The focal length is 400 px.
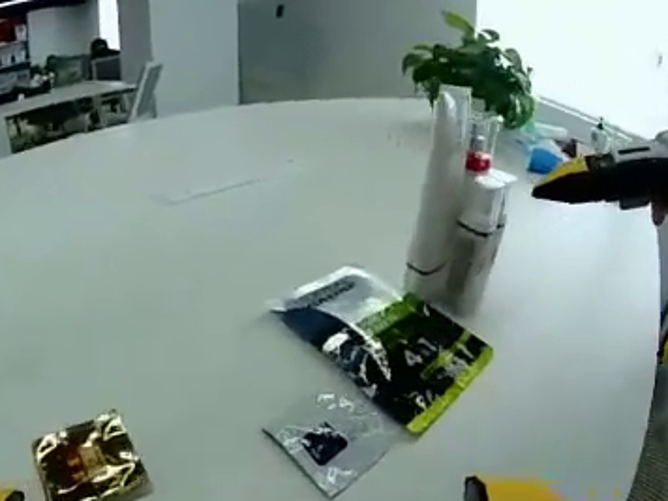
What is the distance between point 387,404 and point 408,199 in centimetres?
37.9

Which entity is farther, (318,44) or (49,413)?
(318,44)

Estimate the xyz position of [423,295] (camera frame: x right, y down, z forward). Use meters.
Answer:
(0.080, 0.038, 0.348)

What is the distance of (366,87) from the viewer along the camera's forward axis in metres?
2.840

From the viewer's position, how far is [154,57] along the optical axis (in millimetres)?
2392

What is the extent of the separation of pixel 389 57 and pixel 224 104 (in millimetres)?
1324

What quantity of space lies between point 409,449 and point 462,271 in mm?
159

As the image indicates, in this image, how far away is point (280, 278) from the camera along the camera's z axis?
1.189 ft

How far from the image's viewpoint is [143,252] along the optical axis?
37.7cm

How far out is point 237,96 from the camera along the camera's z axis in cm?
300.5

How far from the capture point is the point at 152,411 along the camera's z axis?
215 millimetres

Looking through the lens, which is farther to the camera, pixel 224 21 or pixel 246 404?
pixel 224 21

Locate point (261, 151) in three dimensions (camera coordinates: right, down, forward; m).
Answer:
(-0.128, -0.187, 0.720)

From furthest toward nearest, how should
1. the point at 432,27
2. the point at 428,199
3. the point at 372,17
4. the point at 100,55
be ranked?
the point at 100,55
the point at 372,17
the point at 432,27
the point at 428,199

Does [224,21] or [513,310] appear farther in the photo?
[224,21]

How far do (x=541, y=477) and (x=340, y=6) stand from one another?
10.542 feet

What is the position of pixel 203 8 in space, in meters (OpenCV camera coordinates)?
(-0.835, -1.840, 2.467)

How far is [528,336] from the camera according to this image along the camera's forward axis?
1.096ft

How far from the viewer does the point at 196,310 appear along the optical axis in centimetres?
30.8

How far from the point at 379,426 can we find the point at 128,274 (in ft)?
0.863

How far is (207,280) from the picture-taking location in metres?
0.345

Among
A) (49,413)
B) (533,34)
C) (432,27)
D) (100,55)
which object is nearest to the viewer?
(49,413)

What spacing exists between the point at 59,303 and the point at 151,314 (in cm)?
9.4
